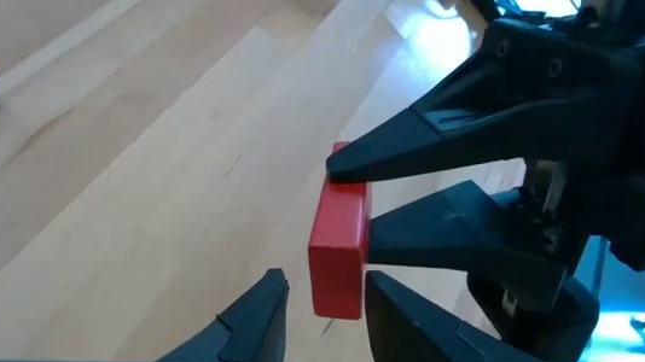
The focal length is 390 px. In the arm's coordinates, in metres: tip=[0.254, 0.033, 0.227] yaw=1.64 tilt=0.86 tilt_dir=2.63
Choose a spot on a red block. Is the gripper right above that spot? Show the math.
Red block: at (338, 249)
Spot straight below the gripper: (136, 334)
Gap right in the image ≈ 0.002 m
Gap up in the image ≈ 0.011 m
Image right, in the arm's axes = (cos(yaw), sin(yaw)) = (cos(1.64), sin(1.64)) = (-0.069, 0.998)
Image up, in the arm's axes = (-sin(yaw), cos(yaw)) = (-0.998, -0.069)
Move = gap right × image right + gap up × image up = 0.002 × (-0.069, 0.998) + 0.011 × (-0.998, -0.069) = (-0.011, 0.001) m
New position = tip + move = (0.254, 0.033) + (-0.011, 0.001) = (0.243, 0.034) m
Length of the move = √((-0.011)² + 0.001²) = 0.011 m
Lined up (within 0.02 m)? 0.011 < 0.02, so yes
